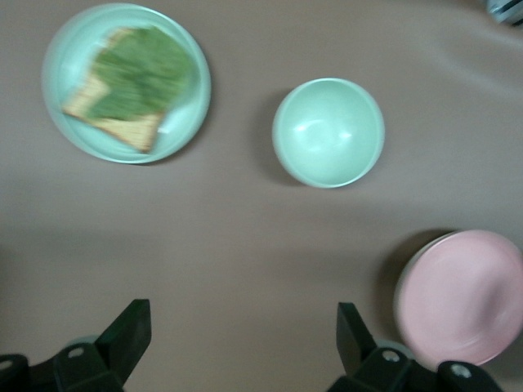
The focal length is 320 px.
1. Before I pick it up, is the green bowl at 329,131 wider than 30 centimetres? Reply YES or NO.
NO.
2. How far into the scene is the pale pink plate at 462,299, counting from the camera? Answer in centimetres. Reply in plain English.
That's 44.6 centimetres.
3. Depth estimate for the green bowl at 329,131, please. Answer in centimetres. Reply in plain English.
Maybe 43.1 centimetres.
